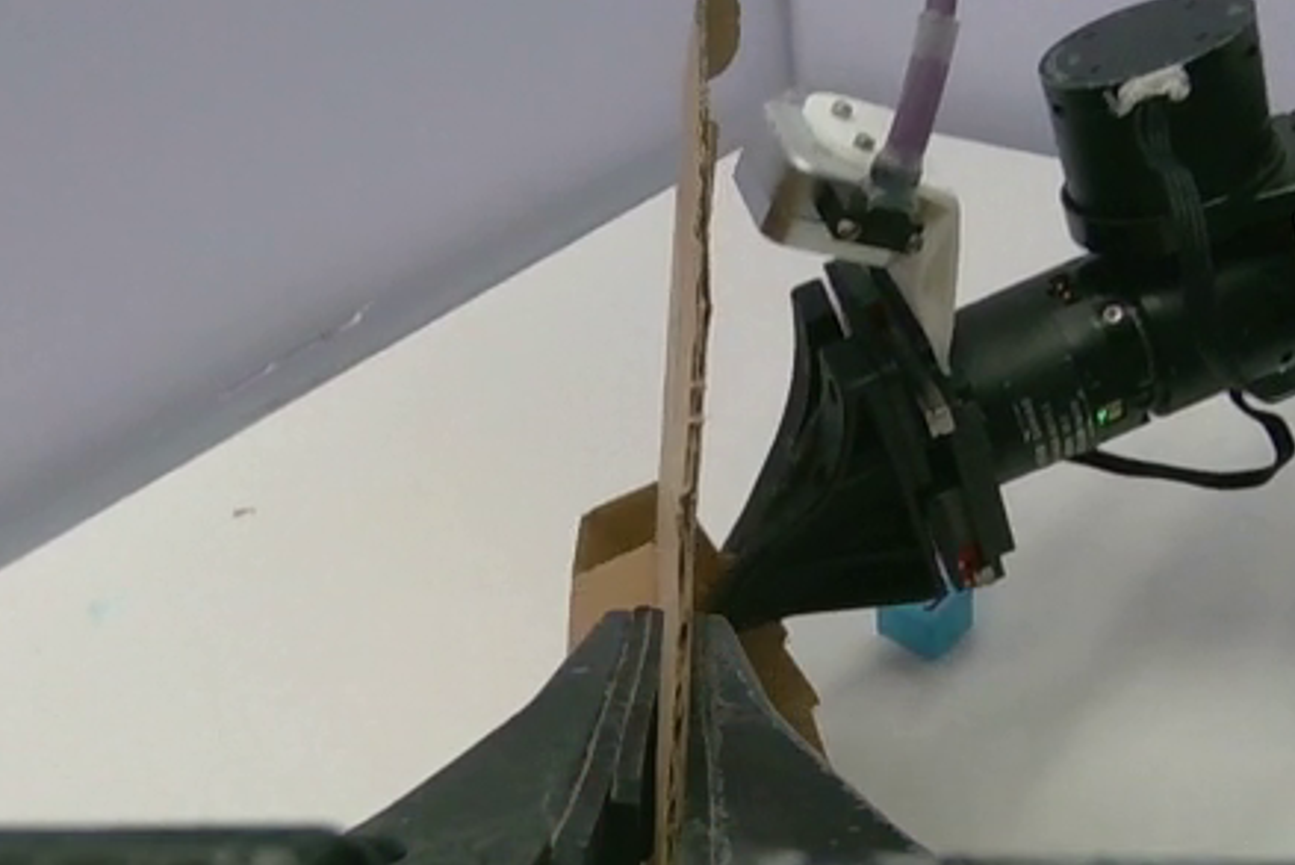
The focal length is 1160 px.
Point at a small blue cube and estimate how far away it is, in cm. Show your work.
Position in the image: (924, 627)
Endpoints: (888, 639), (971, 619)
Size in the image = sqrt((971 - 888)^2 + (639 - 619)^2) = 85 px
Actual size ≈ 3.5 cm
Distance from the camera = focal length * actual size / size in the image = 1160 * 3.5 / 85 = 47.8 cm
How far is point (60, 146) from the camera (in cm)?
59.0
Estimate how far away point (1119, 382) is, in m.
0.34
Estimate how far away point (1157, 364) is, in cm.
33.4
